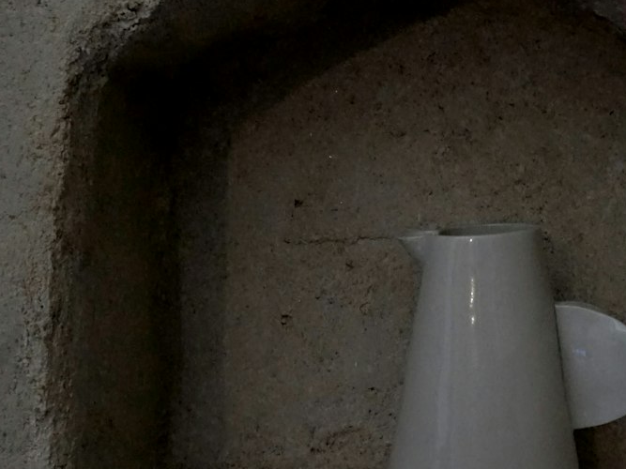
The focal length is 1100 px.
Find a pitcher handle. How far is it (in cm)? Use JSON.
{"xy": [598, 364], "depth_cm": 74.8}
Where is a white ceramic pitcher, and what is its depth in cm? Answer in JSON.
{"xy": [498, 400], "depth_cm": 70.5}
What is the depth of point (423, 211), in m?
0.844
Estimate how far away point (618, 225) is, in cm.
84.8
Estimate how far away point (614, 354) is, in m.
0.745
